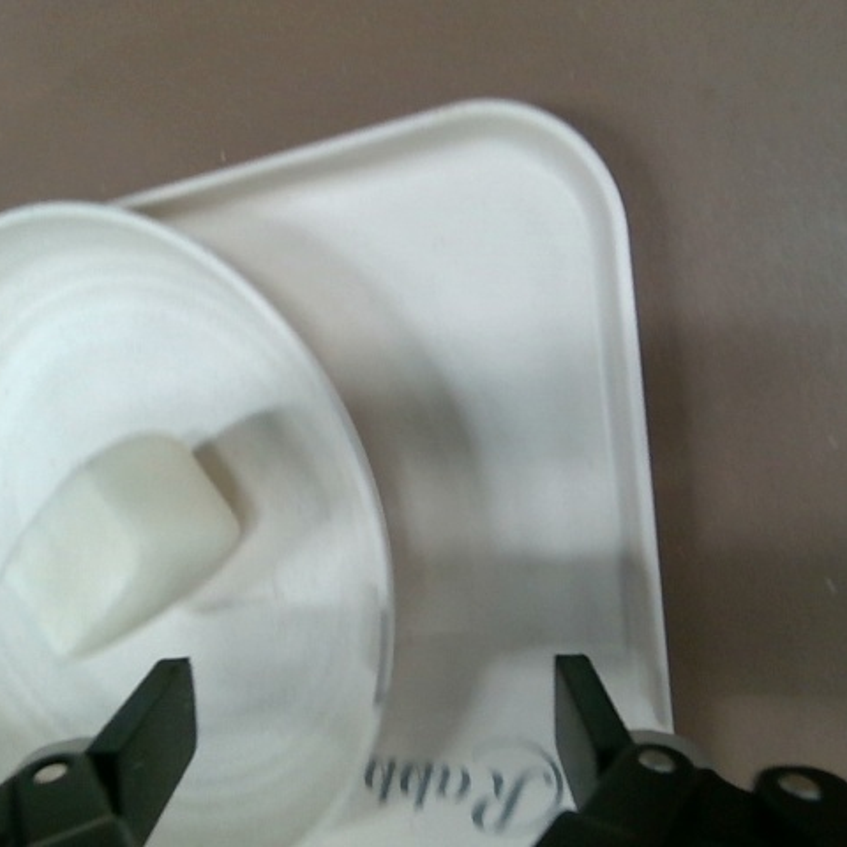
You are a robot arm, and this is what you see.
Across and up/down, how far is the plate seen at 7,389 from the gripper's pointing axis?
left by 126 millimeters; up by 65 millimeters
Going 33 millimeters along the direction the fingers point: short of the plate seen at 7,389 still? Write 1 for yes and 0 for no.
1
